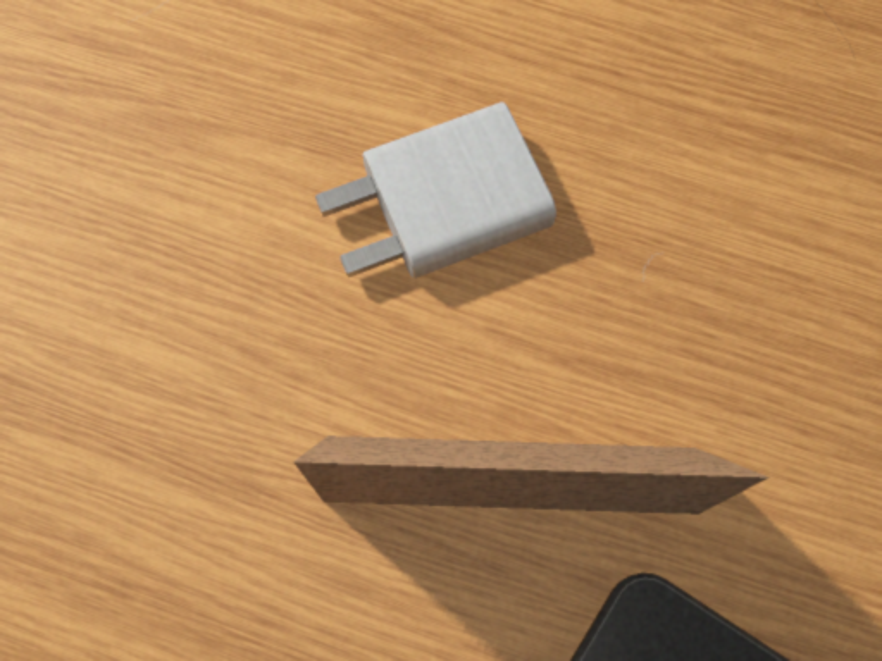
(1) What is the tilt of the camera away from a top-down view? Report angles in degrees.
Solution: 18
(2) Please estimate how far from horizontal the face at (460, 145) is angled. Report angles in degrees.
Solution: 0
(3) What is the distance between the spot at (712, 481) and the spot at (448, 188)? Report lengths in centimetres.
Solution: 12.1
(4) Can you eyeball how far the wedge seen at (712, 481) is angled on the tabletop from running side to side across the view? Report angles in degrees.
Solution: 2
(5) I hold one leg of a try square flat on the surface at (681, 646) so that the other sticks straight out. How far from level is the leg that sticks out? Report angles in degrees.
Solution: 90
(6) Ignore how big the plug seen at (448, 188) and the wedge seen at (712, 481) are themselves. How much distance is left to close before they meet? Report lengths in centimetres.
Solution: 4.9
